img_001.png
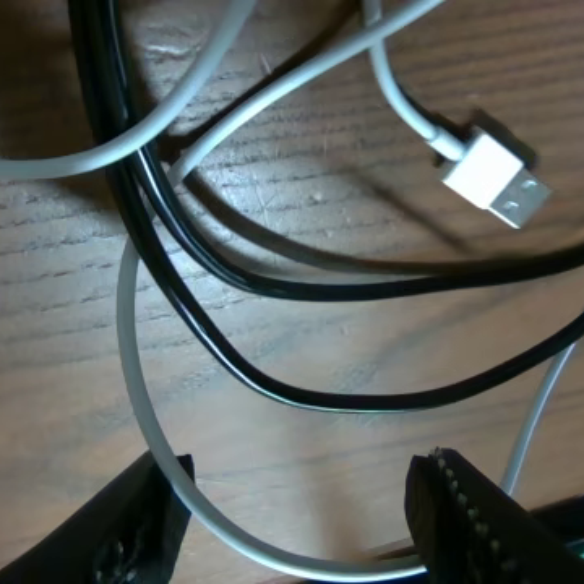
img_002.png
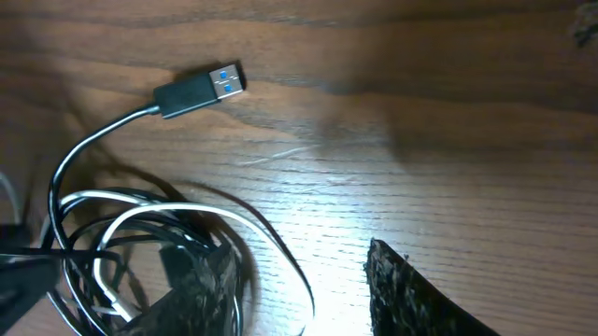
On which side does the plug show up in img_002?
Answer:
Left
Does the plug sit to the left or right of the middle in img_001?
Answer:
Right
